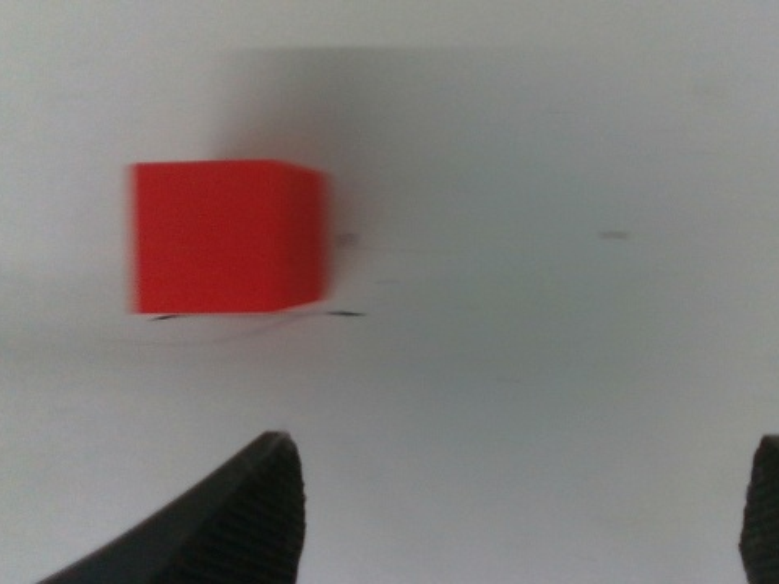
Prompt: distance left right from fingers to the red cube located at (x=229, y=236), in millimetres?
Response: 88 mm left, more or less.

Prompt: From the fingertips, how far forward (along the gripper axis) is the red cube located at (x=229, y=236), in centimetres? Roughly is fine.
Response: The red cube located at (x=229, y=236): 13 cm.

